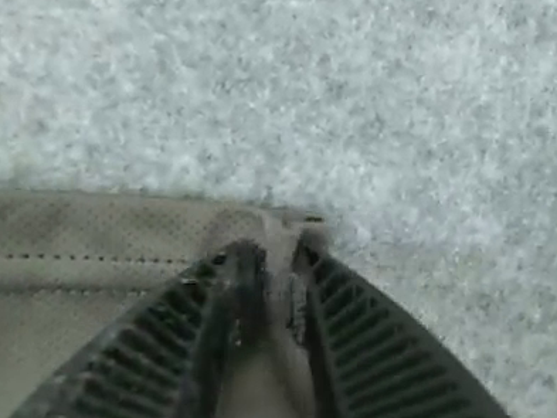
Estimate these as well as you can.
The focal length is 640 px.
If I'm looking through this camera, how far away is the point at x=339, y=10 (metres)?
0.130
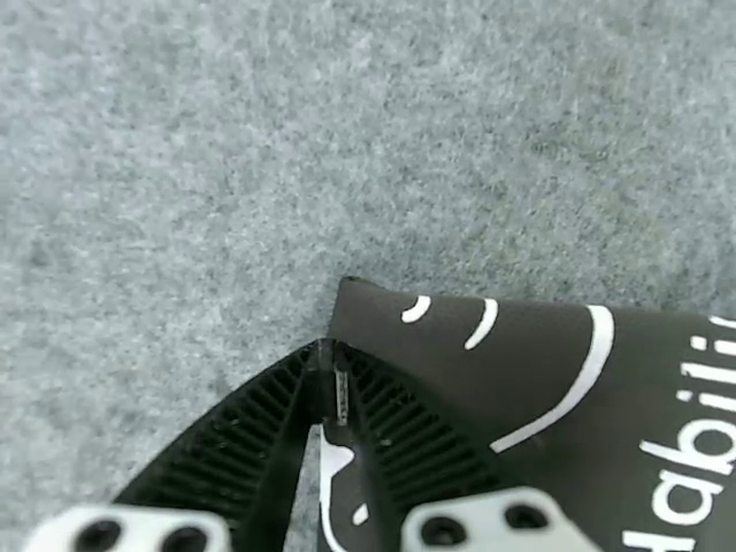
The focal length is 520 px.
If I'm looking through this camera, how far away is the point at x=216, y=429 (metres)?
0.097
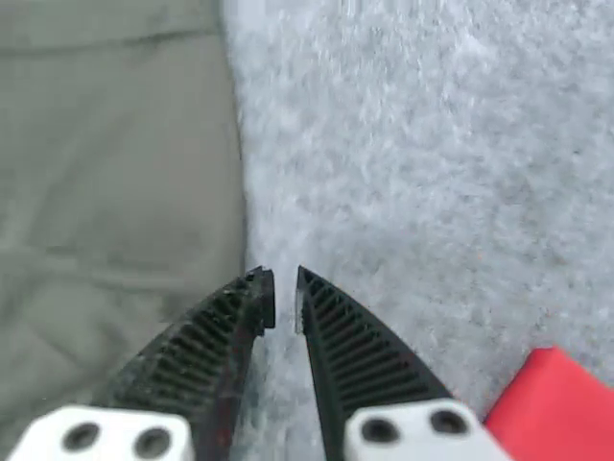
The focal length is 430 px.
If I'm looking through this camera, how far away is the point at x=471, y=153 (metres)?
0.165
